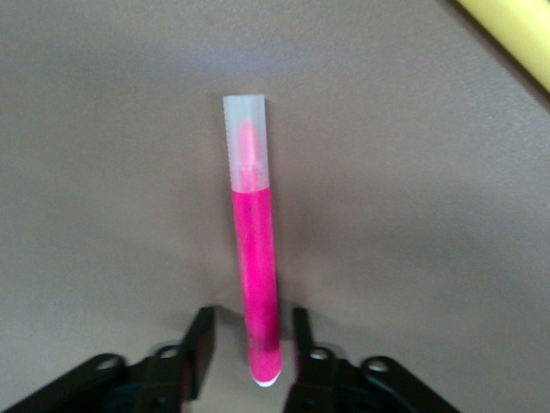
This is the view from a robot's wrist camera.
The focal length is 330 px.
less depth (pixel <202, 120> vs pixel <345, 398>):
pixel <345, 398>
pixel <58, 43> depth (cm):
12.5
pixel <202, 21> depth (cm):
11.9
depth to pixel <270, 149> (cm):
13.3
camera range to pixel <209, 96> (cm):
12.8
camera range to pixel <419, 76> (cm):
12.1
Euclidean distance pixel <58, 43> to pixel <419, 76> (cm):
13.6
